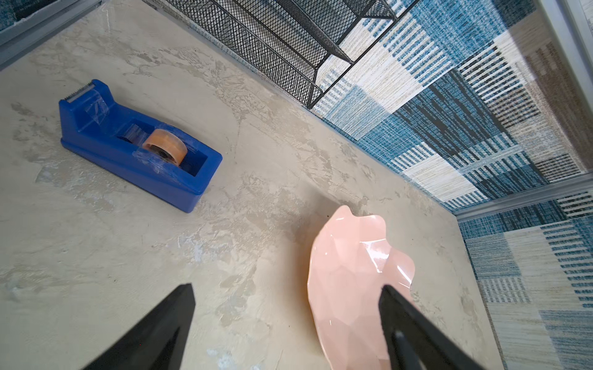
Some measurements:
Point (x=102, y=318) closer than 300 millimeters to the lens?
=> yes
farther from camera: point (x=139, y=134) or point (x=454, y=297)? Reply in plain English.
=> Point (x=454, y=297), I'd say.
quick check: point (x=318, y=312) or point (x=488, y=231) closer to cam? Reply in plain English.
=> Point (x=318, y=312), by the look of it.
